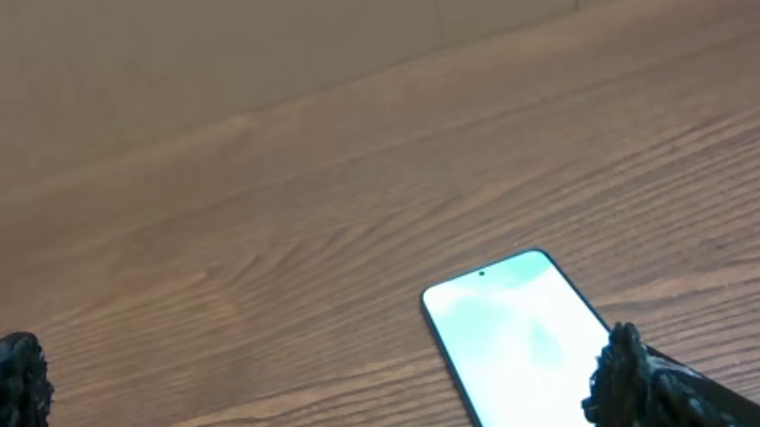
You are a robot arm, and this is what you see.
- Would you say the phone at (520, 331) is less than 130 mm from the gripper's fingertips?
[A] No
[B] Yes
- [A] No
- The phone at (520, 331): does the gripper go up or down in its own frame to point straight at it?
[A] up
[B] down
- [B] down
